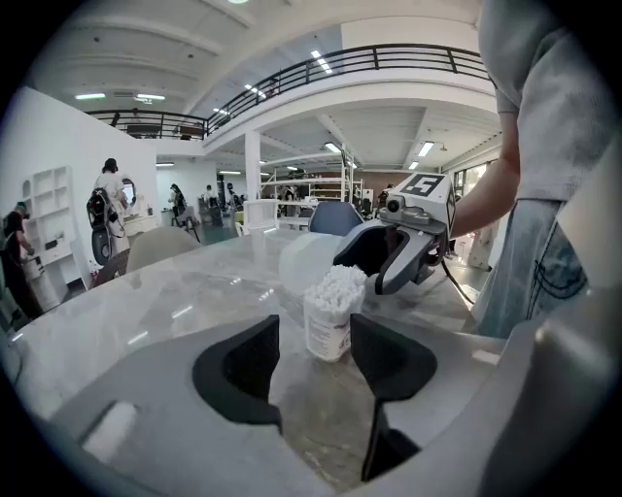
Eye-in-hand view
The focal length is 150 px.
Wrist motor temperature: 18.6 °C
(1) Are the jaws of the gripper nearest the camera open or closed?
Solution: Open
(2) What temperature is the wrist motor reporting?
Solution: 18.6 °C
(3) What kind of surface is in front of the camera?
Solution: A shiny grey marble-look tabletop
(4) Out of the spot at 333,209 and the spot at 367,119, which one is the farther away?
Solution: spot at 367,119
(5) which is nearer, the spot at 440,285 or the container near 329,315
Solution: container near 329,315
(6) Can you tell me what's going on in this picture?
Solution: Two grippers with black fingers are near a small tub packed with white cotton swabs on a glossy table, in a large white room where several people are busy in the background.
